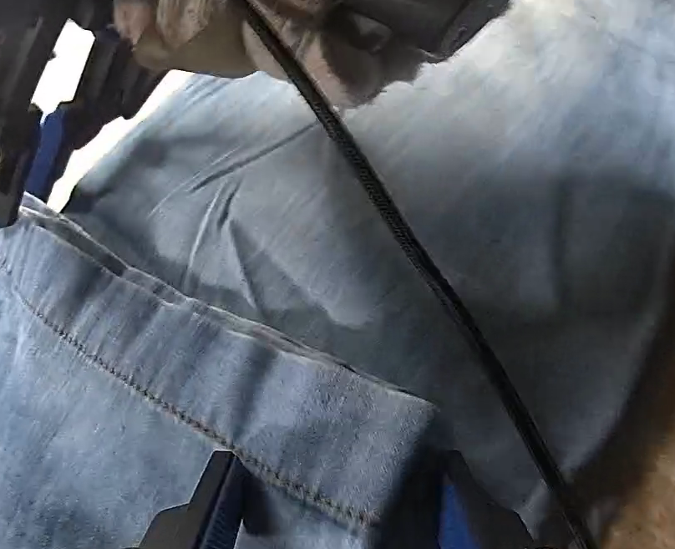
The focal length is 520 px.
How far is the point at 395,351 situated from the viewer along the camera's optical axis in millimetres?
140

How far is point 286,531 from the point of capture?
114mm

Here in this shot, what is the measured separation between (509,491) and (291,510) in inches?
2.15

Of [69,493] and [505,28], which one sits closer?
[69,493]

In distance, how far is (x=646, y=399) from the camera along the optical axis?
119 millimetres

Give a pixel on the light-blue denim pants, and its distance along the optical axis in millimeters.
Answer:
[147,438], 133 millimeters

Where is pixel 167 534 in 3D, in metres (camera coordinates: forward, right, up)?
(0.084, -0.032, -0.048)

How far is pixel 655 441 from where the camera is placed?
0.369 feet

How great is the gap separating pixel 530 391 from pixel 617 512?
0.040 m

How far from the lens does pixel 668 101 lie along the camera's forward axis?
0.574 feet

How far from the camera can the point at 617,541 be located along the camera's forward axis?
102 millimetres

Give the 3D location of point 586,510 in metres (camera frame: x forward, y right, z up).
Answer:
(0.108, 0.062, -0.057)

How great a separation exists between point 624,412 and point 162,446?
0.126m

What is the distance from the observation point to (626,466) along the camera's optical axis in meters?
0.111

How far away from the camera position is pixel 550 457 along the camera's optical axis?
11.5 cm
